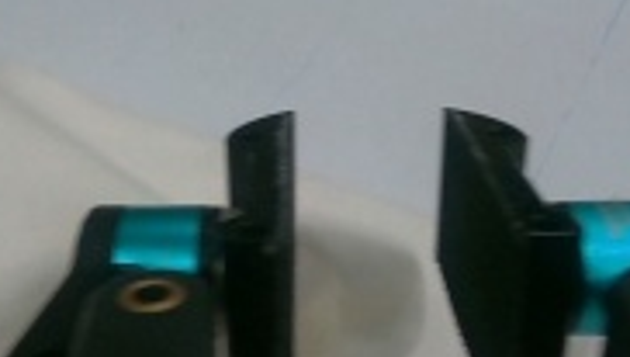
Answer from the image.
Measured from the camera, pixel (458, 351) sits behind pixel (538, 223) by 0.071 m.
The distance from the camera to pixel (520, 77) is 0.207 m.
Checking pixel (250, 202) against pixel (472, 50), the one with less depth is pixel (250, 202).
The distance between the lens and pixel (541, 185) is 0.184 m.
